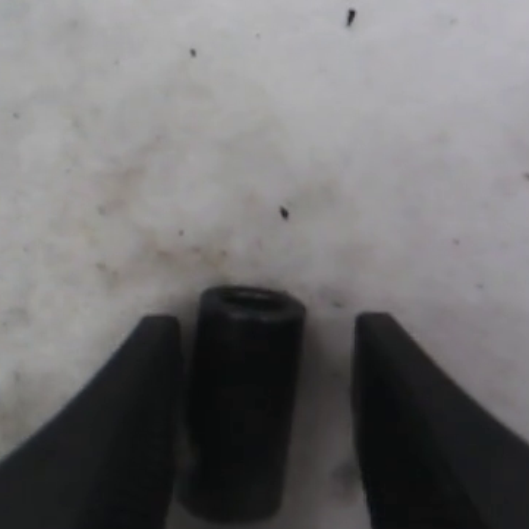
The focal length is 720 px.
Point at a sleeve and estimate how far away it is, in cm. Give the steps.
Position in the image: (245, 418)
Edge pixels: (223, 521), (255, 288)
Span in pixels = sqrt((255 - 223)^2 + (521 - 288)^2) = 235 px
Real span: about 3.7 cm
Depth = focal length * real span / span in pixels = 720 * 3.7 / 235 = 11.3 cm
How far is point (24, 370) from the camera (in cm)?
12.6
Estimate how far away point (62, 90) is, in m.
0.12
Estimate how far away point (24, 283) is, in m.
0.12
